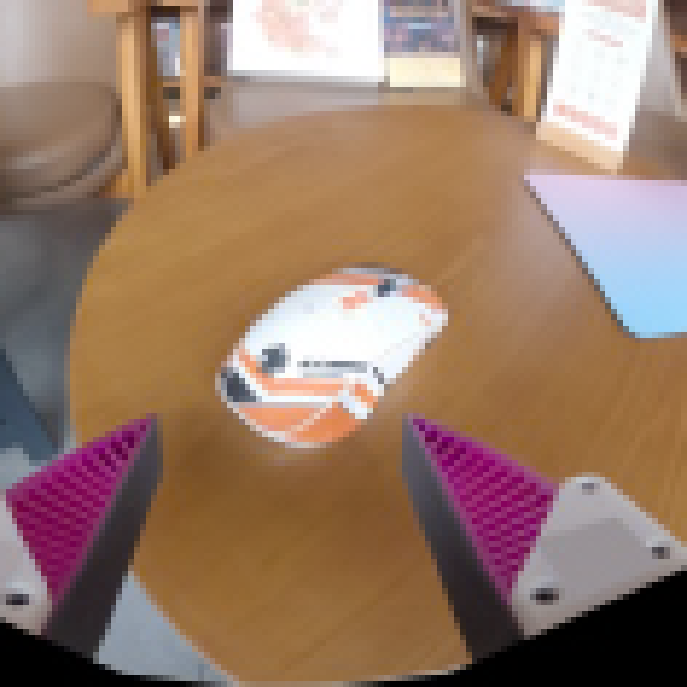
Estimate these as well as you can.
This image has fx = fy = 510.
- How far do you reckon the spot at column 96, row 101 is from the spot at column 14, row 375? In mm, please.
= 484
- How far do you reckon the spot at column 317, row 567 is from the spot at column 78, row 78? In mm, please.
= 1005
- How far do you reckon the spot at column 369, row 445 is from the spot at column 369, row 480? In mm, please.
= 18
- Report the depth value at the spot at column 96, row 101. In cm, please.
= 72.1
